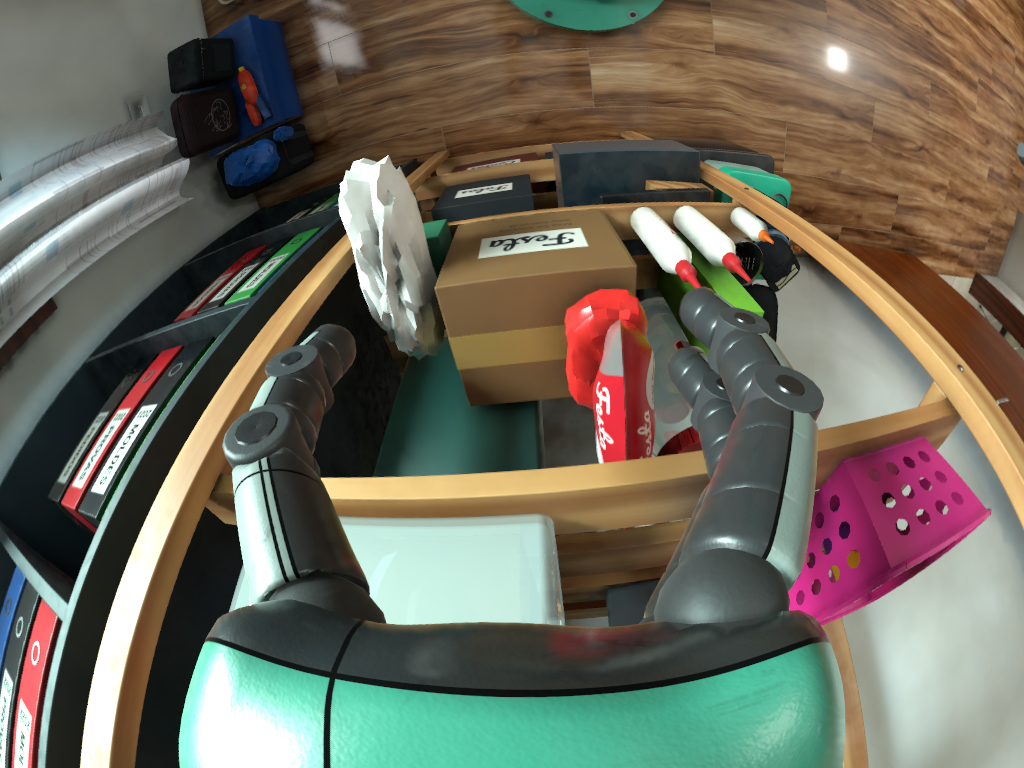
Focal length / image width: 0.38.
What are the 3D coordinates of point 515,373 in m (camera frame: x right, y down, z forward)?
(0.004, -0.012, 0.443)

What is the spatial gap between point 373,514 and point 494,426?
272 mm

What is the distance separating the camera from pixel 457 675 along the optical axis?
0.087 ft

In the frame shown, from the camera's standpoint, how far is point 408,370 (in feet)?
1.90

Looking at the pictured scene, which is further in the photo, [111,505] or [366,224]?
[366,224]

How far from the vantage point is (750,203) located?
1.423 feet

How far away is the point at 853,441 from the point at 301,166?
1.38 meters

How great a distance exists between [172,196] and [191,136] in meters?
0.18

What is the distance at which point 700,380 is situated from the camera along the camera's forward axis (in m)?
0.11

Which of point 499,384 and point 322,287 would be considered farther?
point 499,384

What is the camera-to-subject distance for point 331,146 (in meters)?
1.02

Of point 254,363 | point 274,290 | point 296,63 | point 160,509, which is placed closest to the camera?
point 160,509

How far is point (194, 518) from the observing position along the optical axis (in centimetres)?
18.3

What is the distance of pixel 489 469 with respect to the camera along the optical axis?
425mm

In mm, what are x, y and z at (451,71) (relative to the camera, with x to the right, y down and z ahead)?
(-182, -940, 886)

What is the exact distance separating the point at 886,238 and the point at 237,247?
2491 millimetres

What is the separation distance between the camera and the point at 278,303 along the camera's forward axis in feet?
1.46

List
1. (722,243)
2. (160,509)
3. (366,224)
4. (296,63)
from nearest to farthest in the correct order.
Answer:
1. (160,509)
2. (366,224)
3. (722,243)
4. (296,63)

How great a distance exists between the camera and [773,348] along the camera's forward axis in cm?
8.1

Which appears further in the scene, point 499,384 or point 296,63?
point 296,63

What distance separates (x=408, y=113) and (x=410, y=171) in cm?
21.2

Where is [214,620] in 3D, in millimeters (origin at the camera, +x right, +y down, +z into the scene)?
(-298, 237, 254)

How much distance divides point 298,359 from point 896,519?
0.29 m
